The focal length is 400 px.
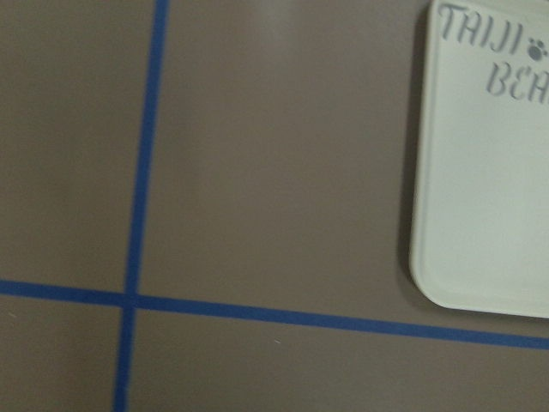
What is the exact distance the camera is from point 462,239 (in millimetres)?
336

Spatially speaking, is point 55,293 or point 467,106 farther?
point 467,106

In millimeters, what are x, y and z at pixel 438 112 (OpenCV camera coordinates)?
(141, -82, 343)

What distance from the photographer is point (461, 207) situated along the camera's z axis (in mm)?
338

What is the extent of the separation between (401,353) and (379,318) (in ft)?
0.110

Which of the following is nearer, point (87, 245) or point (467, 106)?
point (87, 245)

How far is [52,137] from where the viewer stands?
0.321 metres

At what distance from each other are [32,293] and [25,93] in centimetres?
16.0

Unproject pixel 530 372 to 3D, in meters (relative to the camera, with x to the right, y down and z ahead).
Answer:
(0.218, 0.140, 0.337)

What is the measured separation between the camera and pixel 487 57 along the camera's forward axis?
1.147 feet

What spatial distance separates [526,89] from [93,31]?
1.231 ft

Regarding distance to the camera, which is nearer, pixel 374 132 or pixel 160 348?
pixel 160 348

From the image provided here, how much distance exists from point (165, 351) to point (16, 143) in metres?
0.205

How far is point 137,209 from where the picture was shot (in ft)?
1.059

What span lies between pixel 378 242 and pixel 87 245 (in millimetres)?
238

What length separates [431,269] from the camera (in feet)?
1.100

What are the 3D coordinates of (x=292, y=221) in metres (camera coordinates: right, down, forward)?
(0.015, 0.011, 0.332)

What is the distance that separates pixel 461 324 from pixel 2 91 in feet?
1.393

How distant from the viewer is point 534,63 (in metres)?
0.354

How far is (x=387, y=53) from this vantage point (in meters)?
0.347

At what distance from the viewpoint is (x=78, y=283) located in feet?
1.034
